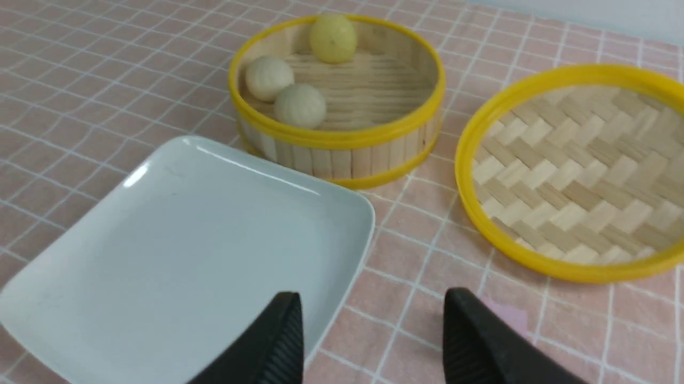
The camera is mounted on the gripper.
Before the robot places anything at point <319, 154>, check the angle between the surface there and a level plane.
89°

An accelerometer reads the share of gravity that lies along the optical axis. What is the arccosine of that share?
44°

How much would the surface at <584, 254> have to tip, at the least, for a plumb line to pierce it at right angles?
12°

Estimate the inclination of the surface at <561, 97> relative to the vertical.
57°

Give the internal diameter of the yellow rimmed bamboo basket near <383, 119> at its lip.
0.21 metres

